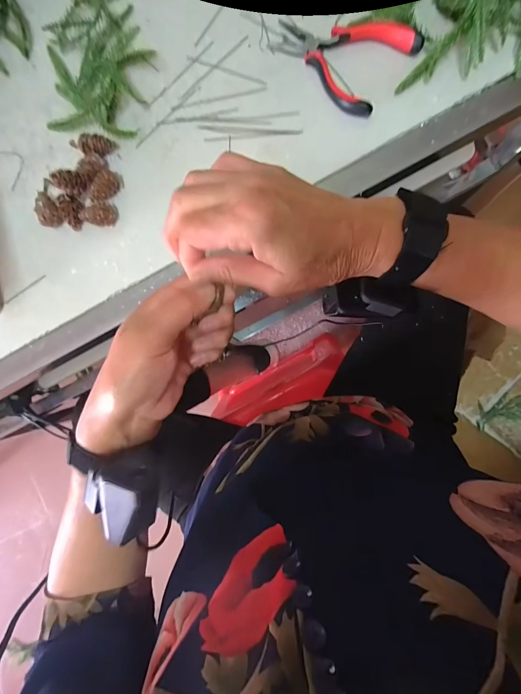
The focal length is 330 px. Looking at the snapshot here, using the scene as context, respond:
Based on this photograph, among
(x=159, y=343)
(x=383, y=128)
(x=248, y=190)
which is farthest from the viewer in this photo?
(x=383, y=128)

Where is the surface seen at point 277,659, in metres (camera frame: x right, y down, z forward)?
(0.008, 0.147, 0.154)

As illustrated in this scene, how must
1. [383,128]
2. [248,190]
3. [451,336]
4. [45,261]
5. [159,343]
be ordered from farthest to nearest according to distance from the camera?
[451,336]
[45,261]
[383,128]
[159,343]
[248,190]

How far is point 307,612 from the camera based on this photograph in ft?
0.563

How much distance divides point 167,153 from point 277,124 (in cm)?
11.8

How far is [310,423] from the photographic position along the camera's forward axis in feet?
1.138

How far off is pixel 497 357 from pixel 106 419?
1127 mm

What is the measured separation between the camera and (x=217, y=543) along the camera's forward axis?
27.5 cm

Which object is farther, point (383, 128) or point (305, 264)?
point (383, 128)

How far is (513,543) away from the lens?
0.164 m

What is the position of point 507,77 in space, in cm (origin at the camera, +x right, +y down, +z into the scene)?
(23.2, -25.3, 30.7)

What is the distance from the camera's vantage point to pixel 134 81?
1.136 feet

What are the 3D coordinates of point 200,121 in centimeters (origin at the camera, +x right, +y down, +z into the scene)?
(-6.3, -23.6, 34.1)

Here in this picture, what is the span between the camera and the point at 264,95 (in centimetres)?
33.4

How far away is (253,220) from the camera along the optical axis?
17.5 cm

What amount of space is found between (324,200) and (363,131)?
18.4 cm

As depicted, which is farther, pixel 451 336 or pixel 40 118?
pixel 451 336

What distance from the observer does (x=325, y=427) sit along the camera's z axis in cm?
33.8

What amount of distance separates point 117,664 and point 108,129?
18.38 inches

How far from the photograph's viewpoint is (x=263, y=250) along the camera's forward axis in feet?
0.609

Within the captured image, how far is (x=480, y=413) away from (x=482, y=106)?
93.9 centimetres

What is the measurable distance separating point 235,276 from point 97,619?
0.280m

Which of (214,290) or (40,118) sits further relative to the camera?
(40,118)
